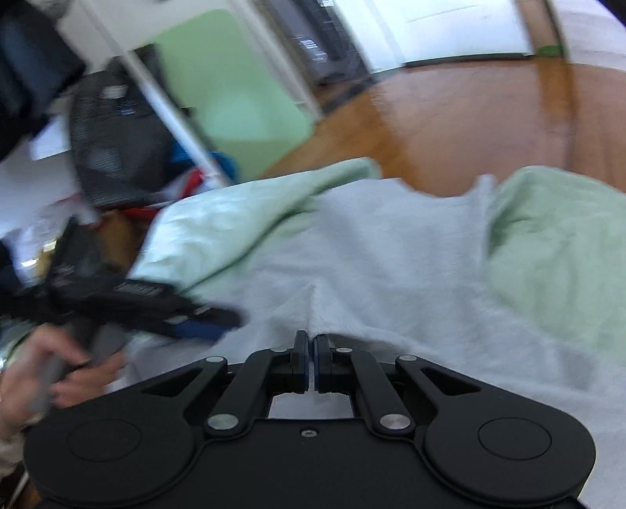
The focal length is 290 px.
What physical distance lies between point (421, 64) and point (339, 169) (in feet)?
4.11

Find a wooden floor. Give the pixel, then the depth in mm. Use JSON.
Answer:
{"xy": [470, 118], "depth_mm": 445}

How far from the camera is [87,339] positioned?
15.6cm

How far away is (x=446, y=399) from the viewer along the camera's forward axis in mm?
61

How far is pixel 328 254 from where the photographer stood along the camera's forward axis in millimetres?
257

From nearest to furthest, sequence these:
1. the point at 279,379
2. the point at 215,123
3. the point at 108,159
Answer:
the point at 279,379 → the point at 108,159 → the point at 215,123

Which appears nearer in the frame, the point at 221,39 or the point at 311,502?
the point at 311,502

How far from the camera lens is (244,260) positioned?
0.34 m

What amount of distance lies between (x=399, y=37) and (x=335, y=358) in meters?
1.59

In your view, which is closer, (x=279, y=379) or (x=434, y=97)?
(x=279, y=379)

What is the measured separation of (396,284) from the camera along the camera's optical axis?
0.20 metres

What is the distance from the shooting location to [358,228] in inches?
10.32

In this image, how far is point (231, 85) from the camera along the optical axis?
2.311 ft

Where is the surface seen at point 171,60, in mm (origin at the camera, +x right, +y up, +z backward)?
(-387, 599, -603)

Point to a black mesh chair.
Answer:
[117, 141]

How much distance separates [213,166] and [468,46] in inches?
45.02

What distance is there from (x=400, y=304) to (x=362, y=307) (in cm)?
2.7

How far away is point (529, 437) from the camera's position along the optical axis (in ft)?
0.14

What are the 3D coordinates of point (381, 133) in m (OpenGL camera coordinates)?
(0.169, 0.308, -0.588)
